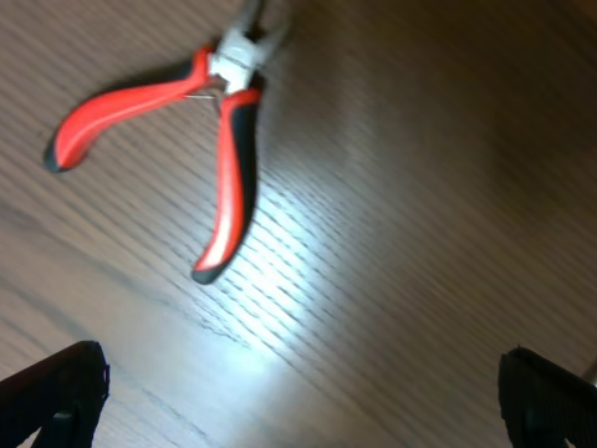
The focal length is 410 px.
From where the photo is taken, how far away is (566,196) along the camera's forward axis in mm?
144

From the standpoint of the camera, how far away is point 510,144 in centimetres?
14.0

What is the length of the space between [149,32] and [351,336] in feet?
0.48

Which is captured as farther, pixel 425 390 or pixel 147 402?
pixel 147 402

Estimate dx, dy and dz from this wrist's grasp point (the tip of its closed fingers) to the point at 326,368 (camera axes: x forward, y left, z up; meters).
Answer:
(0.094, -0.013, -0.034)

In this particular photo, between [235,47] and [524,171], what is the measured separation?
0.11m

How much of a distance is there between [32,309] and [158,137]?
12.1 cm

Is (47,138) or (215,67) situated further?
(47,138)

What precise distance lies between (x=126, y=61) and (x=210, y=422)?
0.18m

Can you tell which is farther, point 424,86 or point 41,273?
point 41,273

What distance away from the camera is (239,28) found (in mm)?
133

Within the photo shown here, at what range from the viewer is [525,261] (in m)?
0.15

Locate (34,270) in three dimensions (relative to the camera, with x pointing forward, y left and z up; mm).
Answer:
(197, 129, -23)

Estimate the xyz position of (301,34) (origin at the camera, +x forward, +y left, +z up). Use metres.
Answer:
(0.139, -0.001, 0.065)

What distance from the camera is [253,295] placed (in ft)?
0.59

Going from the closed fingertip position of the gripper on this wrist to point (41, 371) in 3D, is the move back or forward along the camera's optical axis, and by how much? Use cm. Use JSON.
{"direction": "back", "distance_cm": 1.9}

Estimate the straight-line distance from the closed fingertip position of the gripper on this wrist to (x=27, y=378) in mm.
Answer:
55

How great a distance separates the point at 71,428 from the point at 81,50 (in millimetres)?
133

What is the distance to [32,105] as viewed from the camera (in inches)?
6.49

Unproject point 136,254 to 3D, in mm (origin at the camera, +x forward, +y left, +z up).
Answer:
(184, 73, -14)

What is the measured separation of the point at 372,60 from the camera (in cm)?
13.8

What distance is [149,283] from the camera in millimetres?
188

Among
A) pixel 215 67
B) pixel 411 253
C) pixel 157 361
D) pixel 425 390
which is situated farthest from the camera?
pixel 157 361

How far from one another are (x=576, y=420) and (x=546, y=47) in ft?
0.37

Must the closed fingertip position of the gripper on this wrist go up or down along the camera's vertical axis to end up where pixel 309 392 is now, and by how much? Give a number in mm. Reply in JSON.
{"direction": "down", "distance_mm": 48}

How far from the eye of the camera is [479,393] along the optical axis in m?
0.18

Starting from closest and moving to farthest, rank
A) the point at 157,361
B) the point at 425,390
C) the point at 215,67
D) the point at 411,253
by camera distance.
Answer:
the point at 215,67
the point at 411,253
the point at 425,390
the point at 157,361
